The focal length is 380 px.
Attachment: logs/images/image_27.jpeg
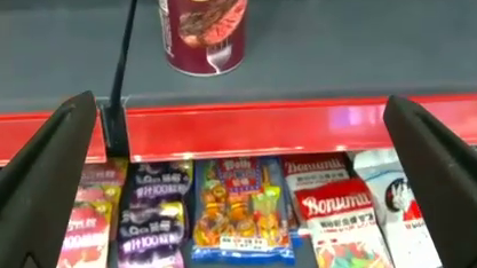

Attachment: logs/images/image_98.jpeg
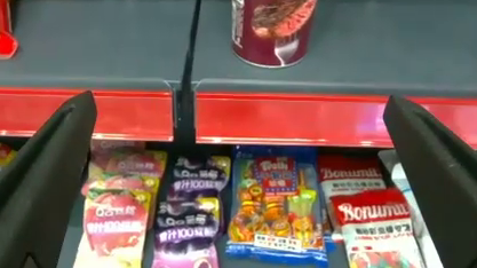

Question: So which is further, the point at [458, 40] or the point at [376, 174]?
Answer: point at [376, 174]

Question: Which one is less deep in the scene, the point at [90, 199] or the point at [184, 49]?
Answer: point at [184, 49]

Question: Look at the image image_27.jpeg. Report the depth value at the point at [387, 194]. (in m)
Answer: 0.655

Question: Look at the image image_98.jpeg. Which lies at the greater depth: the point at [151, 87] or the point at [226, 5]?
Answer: point at [226, 5]

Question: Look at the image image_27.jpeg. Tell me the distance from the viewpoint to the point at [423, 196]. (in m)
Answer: 0.107

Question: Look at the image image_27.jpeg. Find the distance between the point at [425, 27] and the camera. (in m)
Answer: 0.341

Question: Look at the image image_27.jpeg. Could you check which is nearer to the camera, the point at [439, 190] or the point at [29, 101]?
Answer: point at [439, 190]

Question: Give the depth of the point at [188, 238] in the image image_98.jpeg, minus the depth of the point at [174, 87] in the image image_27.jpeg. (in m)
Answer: 0.346

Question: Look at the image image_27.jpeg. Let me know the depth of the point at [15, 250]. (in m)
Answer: 0.071

